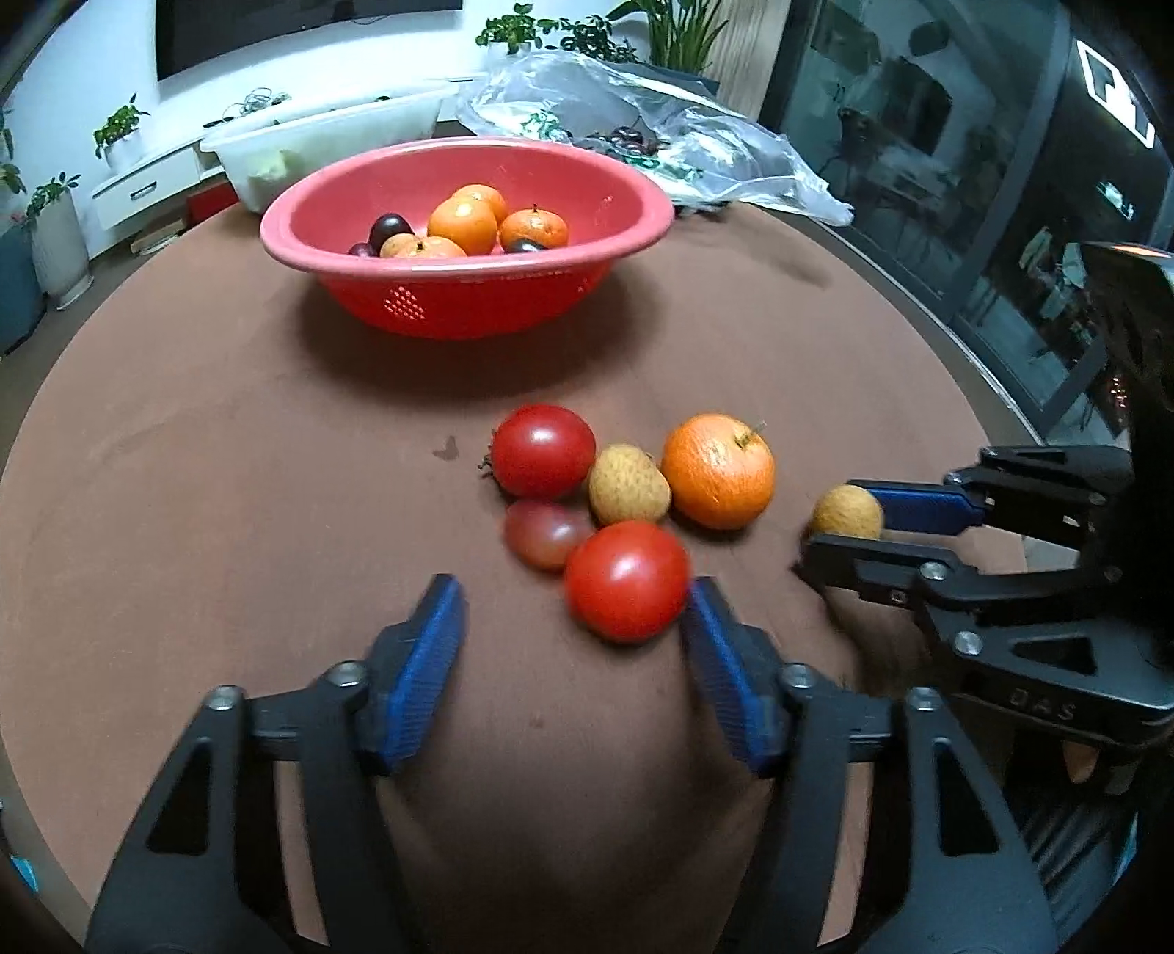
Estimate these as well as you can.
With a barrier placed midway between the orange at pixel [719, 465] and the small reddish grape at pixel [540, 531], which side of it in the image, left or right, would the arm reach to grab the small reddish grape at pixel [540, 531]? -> left
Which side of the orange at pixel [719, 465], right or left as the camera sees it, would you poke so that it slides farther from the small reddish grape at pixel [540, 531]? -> left
